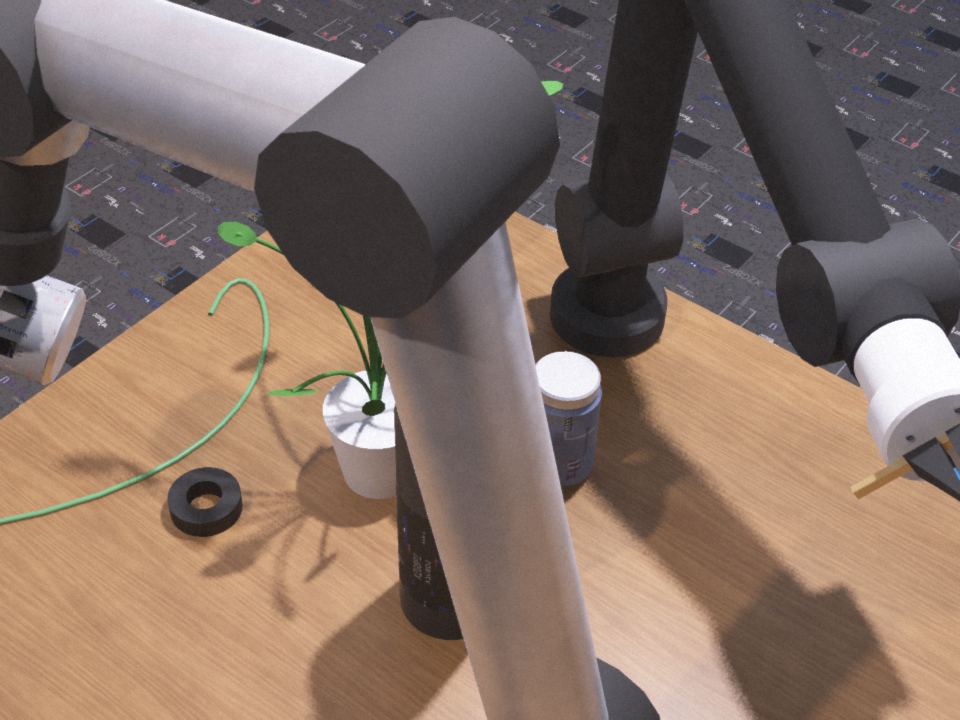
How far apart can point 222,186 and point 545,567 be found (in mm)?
1918

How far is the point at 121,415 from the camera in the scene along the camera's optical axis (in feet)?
4.424

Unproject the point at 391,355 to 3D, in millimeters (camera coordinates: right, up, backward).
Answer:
(-45, 2, -721)

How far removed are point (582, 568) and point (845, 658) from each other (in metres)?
0.230

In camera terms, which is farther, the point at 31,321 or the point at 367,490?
the point at 367,490

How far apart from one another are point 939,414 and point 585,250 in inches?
19.42

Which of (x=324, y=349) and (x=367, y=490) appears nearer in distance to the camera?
(x=367, y=490)

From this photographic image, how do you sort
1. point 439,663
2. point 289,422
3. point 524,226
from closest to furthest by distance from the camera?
point 439,663, point 289,422, point 524,226

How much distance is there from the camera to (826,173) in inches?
39.45

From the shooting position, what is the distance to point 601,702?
3.006 feet

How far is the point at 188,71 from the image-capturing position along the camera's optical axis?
0.707 meters

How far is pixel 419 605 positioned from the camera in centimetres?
115.9

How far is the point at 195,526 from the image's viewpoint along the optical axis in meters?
1.240

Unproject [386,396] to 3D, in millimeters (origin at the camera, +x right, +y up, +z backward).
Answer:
(-82, -32, -1257)

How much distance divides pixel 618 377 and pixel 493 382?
0.687 m

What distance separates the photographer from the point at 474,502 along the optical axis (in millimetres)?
766

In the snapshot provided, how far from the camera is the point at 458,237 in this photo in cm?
64.1
